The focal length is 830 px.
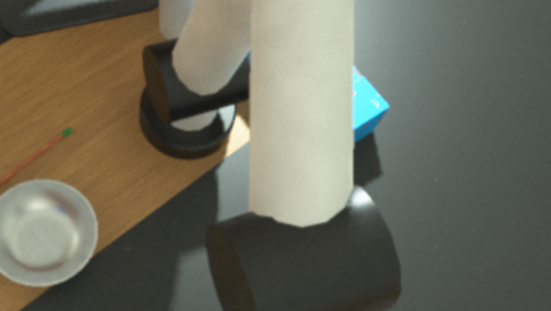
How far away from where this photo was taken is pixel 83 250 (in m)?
0.924

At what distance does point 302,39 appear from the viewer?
21.14 inches

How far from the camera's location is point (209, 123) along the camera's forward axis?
100.5 centimetres

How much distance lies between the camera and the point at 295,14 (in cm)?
53.9

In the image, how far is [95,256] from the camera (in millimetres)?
941

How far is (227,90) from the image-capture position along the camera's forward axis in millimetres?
920

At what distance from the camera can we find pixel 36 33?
1045 mm
